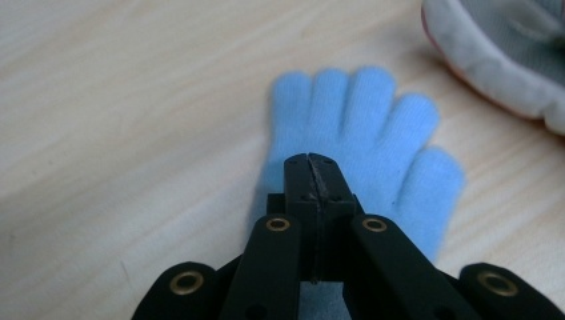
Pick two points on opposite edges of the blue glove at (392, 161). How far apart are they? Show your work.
Actual size ≈ 8.2 cm
Opposite edges: (272, 134), (463, 177)
Size in pixels = √((463 - 272)² + (177 - 134)²) = 196 px
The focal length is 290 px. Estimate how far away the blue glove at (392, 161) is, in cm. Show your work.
Depth = focal length · actual size / size in pixels = 290 · 8.2 / 196 = 12.1 cm
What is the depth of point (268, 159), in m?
0.123
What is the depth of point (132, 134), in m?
0.138
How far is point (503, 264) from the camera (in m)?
0.109
